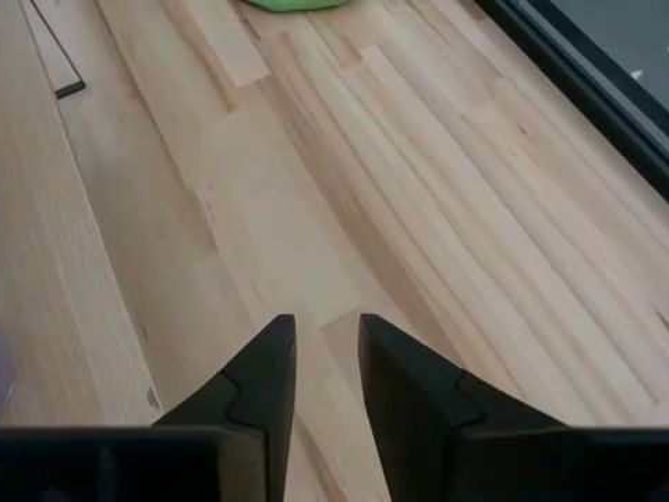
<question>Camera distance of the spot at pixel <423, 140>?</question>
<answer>468 mm</answer>
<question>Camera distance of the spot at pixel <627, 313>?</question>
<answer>408 mm</answer>
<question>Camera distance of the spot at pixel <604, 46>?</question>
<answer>1749 mm</answer>
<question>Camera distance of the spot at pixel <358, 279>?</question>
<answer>405 mm</answer>
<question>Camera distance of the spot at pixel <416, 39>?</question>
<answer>523 mm</answer>
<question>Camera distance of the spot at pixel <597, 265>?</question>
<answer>424 mm</answer>
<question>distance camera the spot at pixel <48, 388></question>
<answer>217 mm</answer>
